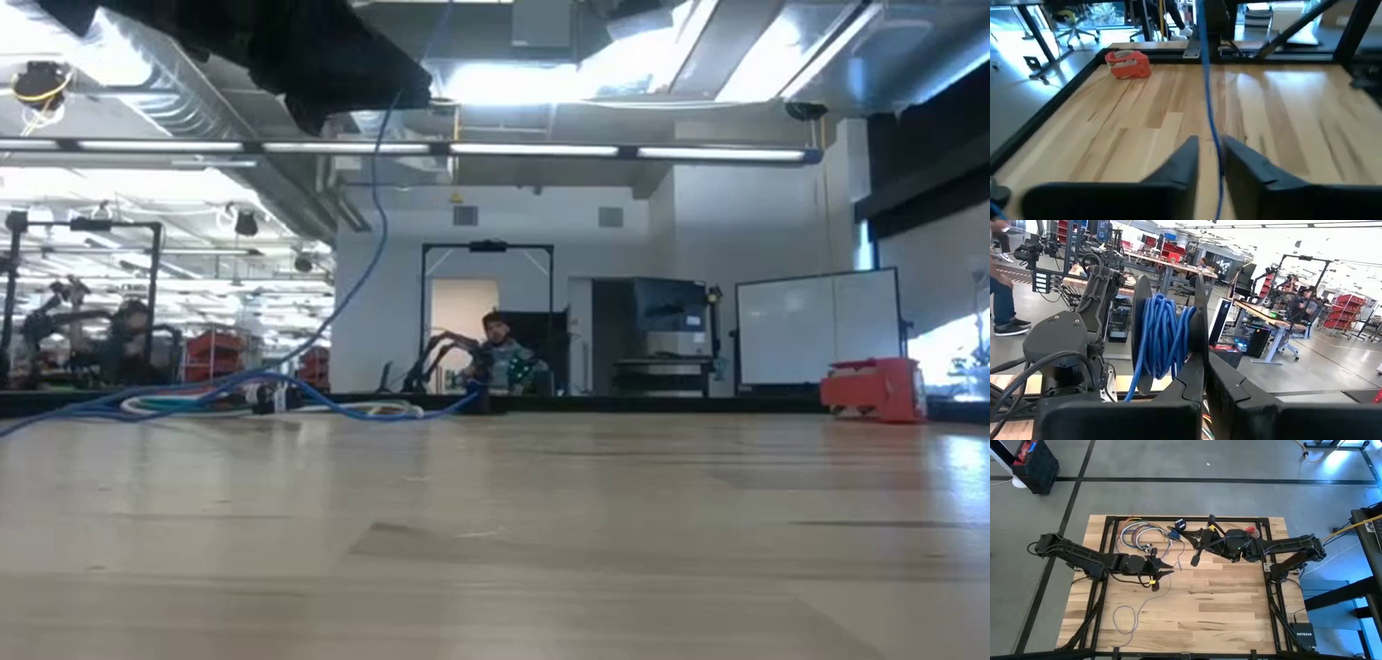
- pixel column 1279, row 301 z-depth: 3.40 metres.
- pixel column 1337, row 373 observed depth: 3.50 metres.
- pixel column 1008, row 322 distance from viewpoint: 2.18 metres.
